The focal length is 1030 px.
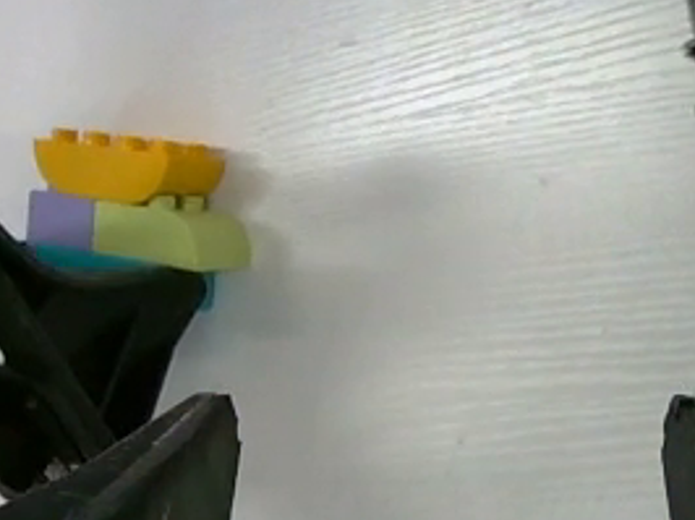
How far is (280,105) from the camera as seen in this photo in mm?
375

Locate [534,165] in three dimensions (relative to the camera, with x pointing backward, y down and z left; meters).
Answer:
(-0.324, -0.030, -0.060)

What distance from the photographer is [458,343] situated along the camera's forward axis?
1.118ft

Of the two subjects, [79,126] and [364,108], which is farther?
[79,126]

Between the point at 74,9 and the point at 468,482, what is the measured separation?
245 millimetres

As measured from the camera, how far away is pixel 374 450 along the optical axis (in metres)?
0.36

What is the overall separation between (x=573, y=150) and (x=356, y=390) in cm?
11.4

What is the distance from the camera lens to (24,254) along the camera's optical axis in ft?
0.95

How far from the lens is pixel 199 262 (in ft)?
1.20

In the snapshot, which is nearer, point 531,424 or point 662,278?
point 662,278

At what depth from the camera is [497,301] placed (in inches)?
13.10

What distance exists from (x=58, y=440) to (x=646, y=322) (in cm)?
18.0

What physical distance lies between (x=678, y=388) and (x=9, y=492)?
203mm

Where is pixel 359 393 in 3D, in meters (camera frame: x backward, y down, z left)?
(-0.362, 0.047, -0.005)

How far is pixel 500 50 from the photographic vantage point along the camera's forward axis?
0.33 m

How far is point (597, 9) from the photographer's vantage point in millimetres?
312

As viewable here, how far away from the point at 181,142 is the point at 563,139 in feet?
0.47

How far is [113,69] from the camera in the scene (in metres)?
0.42

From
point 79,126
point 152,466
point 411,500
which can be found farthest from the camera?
point 79,126

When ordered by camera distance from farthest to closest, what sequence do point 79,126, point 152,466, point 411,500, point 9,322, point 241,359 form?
point 79,126
point 241,359
point 411,500
point 9,322
point 152,466

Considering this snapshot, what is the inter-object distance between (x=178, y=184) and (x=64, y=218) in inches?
1.84

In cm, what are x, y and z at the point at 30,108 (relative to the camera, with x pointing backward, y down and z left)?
(-44.1, -6.3, 13.1)

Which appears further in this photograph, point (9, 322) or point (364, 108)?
point (364, 108)
